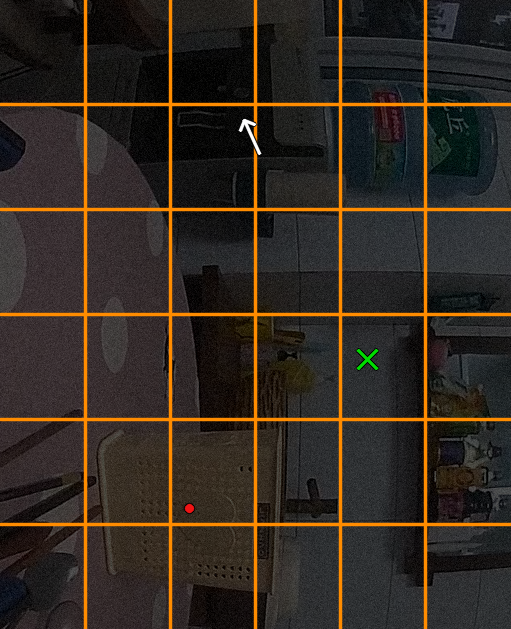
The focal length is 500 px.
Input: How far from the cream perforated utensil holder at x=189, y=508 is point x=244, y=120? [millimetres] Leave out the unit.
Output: 822
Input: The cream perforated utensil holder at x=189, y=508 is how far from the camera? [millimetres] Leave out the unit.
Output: 392
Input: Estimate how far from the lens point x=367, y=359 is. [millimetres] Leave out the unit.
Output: 1507
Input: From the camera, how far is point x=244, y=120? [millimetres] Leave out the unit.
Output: 990
